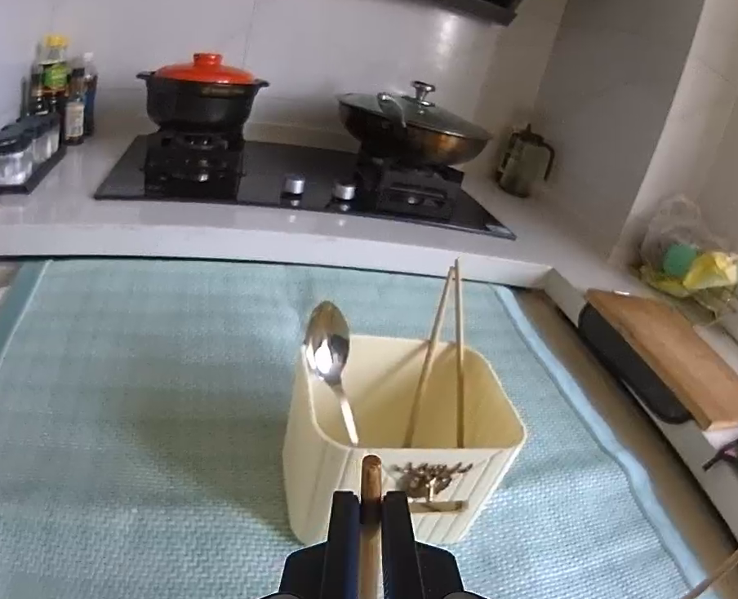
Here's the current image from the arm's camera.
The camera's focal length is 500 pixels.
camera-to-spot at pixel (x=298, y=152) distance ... 1.107 m
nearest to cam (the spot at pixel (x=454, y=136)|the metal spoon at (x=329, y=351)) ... the metal spoon at (x=329, y=351)
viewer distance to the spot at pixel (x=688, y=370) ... 0.619 m
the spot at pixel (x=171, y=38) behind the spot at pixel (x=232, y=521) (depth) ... 0.638 m
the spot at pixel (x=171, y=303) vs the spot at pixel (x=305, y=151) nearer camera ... the spot at pixel (x=171, y=303)
